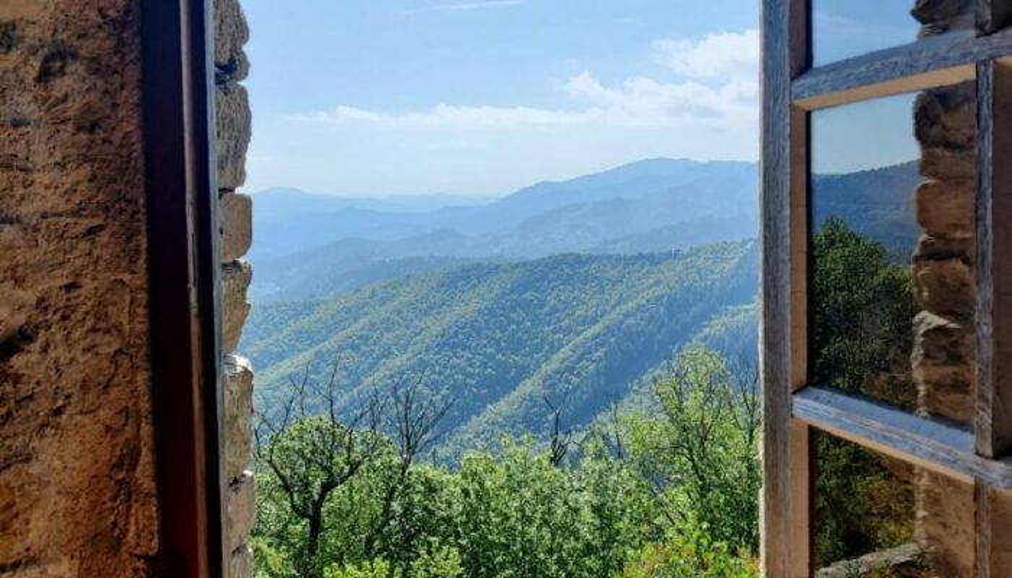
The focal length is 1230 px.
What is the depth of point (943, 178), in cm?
137.4
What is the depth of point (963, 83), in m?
1.37
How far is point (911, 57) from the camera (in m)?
1.37
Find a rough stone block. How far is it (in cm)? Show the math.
Position in the image: (237, 415)
Edges: (234, 480), (239, 357)
Span in the image = √((239 - 234)² + (480 - 357)²) = 123 px
Real span ≈ 14.4 cm
Depth = focal length × real span / span in the image = 1230 × 14.4 / 123 = 144.0 cm
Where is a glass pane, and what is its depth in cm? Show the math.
Position in the image: (895, 249)
Edges: (892, 98), (895, 405)
Span in the image = √((895 - 892)² + (405 - 98)²) = 307 px
Real span ≈ 34.4 cm
Depth = focal length × real span / span in the image = 1230 × 34.4 / 307 = 137.8 cm
